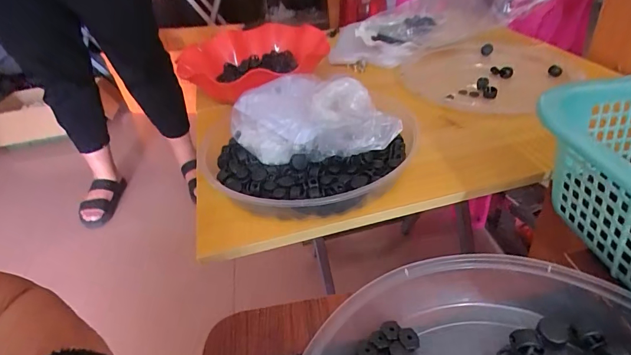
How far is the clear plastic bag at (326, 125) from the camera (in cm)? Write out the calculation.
Edges: (231, 134), (401, 120)
Actual span ≈ 18.1 cm
Apparent span = √((401 − 231)² + (134 − 120)²) = 171 px
Focal length ≈ 390 px
Distance from the camera = focal length × actual span ÷ apparent span = 390 × 18.1 ÷ 171 = 41.3 cm
